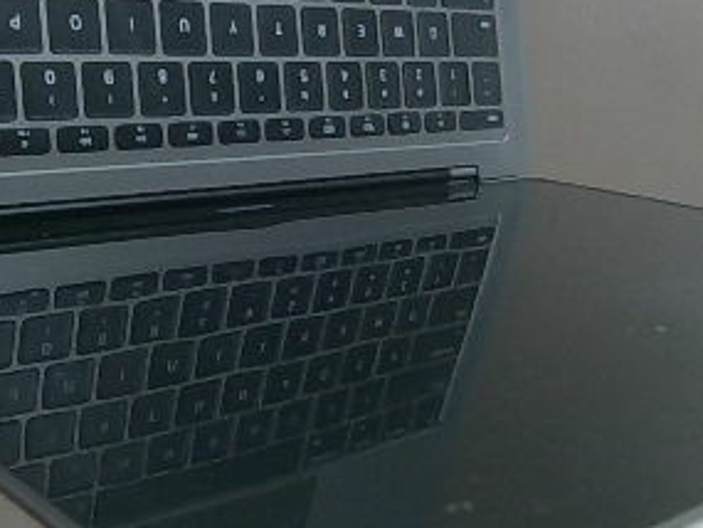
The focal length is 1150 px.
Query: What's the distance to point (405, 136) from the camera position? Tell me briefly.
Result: The range from the camera to point (405, 136) is 41.2 cm.
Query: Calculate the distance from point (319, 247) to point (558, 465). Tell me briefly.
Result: The real-world distance between point (319, 247) and point (558, 465) is approximately 14.1 cm.
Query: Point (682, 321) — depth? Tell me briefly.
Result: The distance from the camera to point (682, 321) is 25.2 cm.
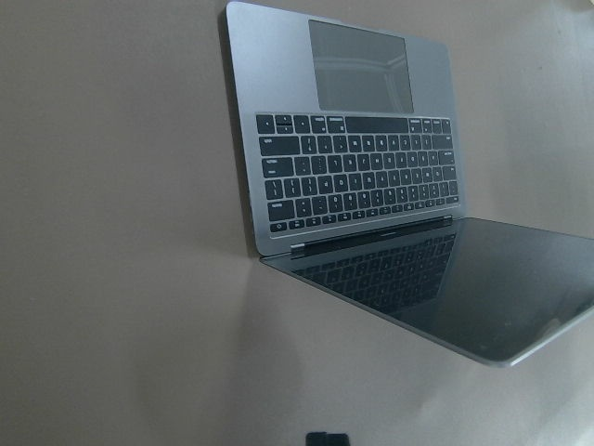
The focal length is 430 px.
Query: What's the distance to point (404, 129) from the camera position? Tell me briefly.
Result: The range from the camera to point (404, 129) is 46.8 cm.
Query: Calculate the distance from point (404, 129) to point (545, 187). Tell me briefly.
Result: The real-world distance between point (404, 129) and point (545, 187) is approximately 35.2 cm.
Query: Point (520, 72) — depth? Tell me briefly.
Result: The distance from the camera to point (520, 72) is 64.9 cm.
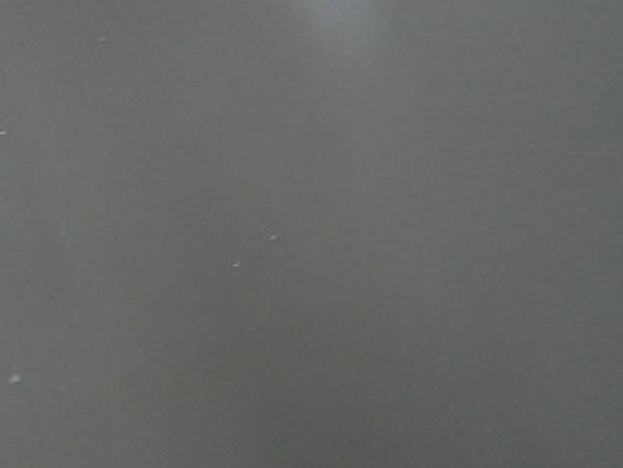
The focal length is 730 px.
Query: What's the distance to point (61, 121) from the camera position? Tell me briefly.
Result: The range from the camera to point (61, 121) is 38.7 cm.
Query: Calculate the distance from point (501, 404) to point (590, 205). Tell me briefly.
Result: The real-world distance between point (501, 404) and point (590, 205) is approximately 10.9 cm.
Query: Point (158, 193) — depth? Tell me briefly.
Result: The distance from the camera to point (158, 193) is 38.2 cm.
